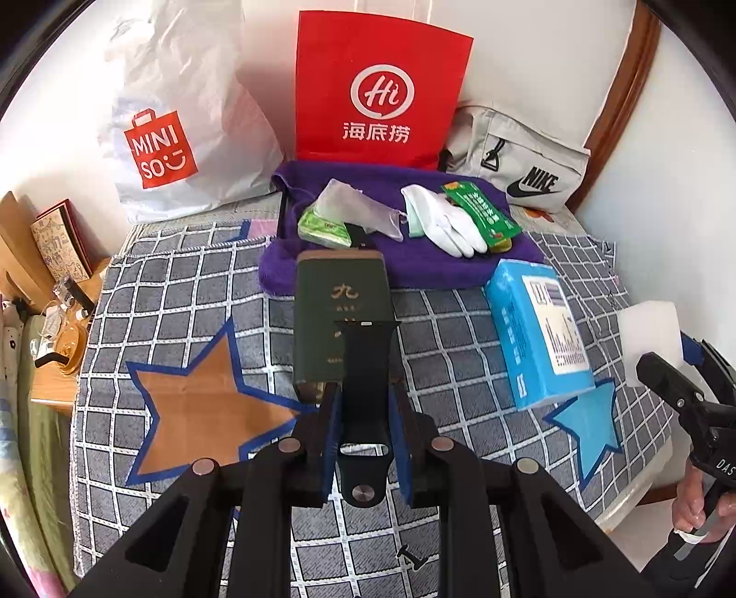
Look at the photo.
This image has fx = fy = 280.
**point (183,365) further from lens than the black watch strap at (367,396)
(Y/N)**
Y

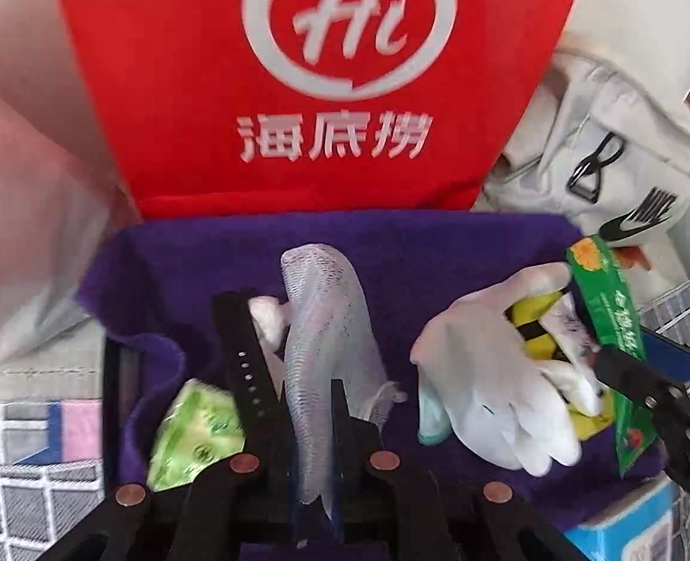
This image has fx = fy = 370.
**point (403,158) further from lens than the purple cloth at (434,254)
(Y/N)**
N

